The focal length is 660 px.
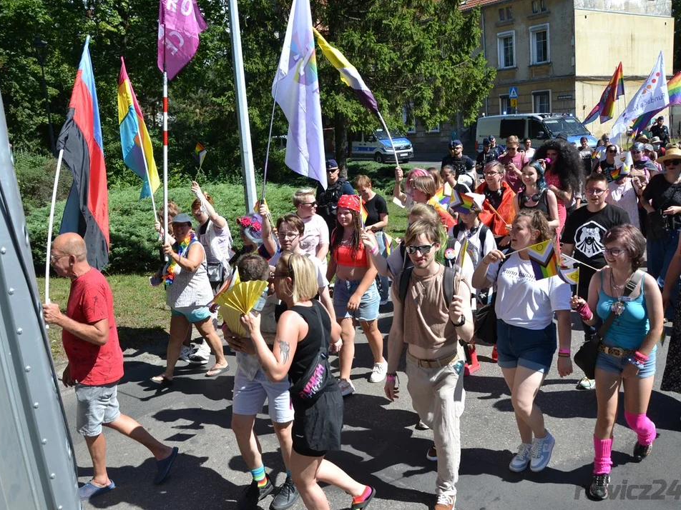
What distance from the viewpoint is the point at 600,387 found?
410 centimetres

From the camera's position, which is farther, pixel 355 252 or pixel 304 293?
pixel 355 252

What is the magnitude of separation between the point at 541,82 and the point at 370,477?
36015 mm

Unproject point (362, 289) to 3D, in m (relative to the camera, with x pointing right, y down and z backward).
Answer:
(0.18, 0.29, -5.49)

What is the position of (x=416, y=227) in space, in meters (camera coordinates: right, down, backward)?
(0.45, -0.16, -3.92)

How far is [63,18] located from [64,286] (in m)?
15.1

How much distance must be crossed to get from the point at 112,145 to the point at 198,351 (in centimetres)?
1792

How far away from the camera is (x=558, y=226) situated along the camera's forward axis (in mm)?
6269

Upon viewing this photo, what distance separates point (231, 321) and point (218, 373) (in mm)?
3094

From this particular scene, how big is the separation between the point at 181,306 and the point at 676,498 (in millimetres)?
4221

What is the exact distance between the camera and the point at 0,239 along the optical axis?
1.83m

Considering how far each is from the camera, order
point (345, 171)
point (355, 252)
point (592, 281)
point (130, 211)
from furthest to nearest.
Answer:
point (345, 171) → point (130, 211) → point (355, 252) → point (592, 281)

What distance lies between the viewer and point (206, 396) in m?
5.97

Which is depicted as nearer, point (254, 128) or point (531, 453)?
point (531, 453)

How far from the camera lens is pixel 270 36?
19193 mm

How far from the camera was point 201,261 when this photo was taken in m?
6.23

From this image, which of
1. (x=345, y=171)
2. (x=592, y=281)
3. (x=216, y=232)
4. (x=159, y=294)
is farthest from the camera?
(x=345, y=171)

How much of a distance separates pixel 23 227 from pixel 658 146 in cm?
1676

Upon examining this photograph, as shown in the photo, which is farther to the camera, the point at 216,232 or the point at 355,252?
the point at 216,232

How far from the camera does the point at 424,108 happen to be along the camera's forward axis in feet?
64.4

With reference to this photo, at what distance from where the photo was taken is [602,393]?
4.08 m

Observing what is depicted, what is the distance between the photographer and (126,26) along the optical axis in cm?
2224

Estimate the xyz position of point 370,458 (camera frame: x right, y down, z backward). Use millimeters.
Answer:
(211, 1455, -4692)
